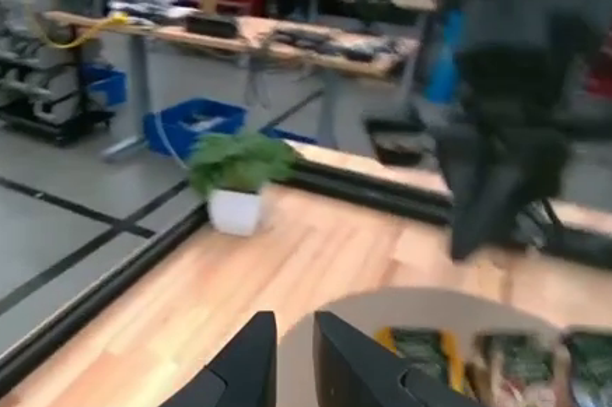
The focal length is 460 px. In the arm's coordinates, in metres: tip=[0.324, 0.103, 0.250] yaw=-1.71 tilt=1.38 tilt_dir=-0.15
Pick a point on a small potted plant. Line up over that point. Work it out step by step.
Small potted plant: at (237, 175)
Spot straight below the gripper: below the picture
Error right in the picture ≈ -0.022 m
Error up in the picture ≈ 0.427 m
Picture right, in the arm's axes = (cos(yaw), sin(yaw)) = (cos(-1.71), sin(-1.71)) = (-0.139, -0.990)
Picture up, in the arm's axes = (-sin(yaw), cos(yaw)) = (0.990, -0.139)
Move = error right · picture right + error up · picture up = -0.022 · (-0.139, -0.990) + 0.427 · (0.990, -0.139) = (0.426, -0.038) m
New position = tip + move = (0.324, 0.103) + (0.426, -0.038) = (0.750, 0.065) m
Length of the move = √(0.426² + (-0.038)²) = 0.428 m
Lined up to begin with (within 0.02 m)? 0.428 ≥ 0.02, so no
